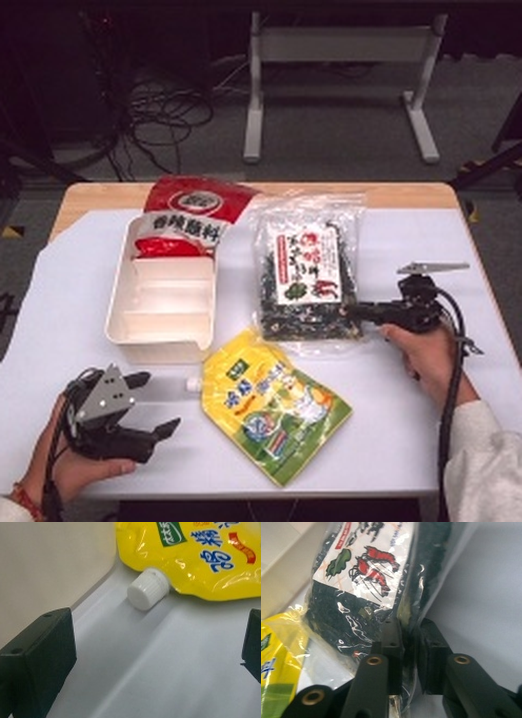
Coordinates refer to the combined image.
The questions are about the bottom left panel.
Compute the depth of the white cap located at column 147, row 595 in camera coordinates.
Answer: Approx. 14.0 centimeters.
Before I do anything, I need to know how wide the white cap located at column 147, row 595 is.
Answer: Approx. 2.8 centimeters.
